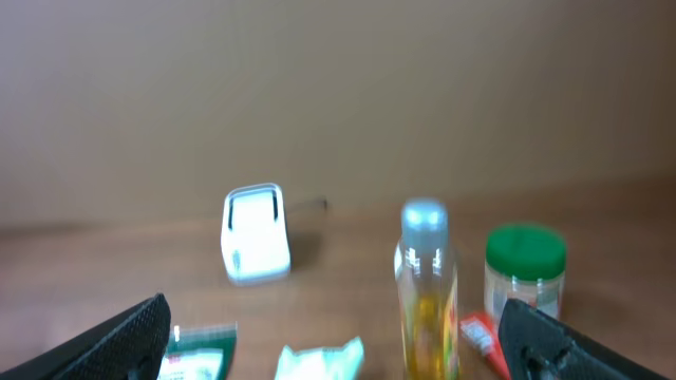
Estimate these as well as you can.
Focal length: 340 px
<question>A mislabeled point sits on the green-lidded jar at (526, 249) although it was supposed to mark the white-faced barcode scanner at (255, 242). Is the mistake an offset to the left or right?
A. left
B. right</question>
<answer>B</answer>
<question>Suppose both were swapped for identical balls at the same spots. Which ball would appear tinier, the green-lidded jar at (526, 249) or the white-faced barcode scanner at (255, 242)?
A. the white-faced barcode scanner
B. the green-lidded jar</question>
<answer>A</answer>
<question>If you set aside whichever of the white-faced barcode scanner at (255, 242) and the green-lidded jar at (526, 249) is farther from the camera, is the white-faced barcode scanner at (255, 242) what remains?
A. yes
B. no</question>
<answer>B</answer>
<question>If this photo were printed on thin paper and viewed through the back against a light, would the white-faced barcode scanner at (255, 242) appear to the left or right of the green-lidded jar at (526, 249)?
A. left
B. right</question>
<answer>B</answer>
